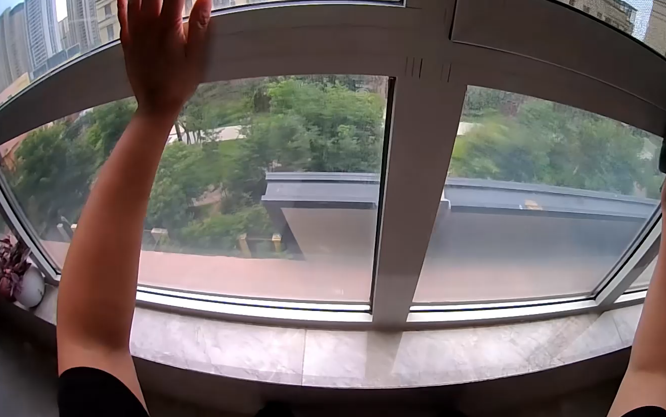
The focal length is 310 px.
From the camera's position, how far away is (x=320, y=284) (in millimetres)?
632

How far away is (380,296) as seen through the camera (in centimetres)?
51.7

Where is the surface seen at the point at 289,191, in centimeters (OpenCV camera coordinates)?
(-10.3, -3.9, 71.7)

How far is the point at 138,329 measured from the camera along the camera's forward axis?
0.59 meters

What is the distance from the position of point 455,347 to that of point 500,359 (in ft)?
0.34

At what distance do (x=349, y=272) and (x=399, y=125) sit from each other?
414 millimetres

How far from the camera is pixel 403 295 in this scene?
20.26 inches

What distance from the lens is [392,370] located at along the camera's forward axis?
52.9cm

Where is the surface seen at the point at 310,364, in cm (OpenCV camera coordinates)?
(-5.2, 30.1, 54.7)

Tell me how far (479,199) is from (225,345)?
0.66m

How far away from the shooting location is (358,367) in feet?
1.77

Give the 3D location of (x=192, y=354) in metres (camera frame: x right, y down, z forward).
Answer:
(-0.312, 0.299, 0.558)

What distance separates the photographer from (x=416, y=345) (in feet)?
1.84

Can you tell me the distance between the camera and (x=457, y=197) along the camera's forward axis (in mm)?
659

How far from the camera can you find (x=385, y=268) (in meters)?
0.46
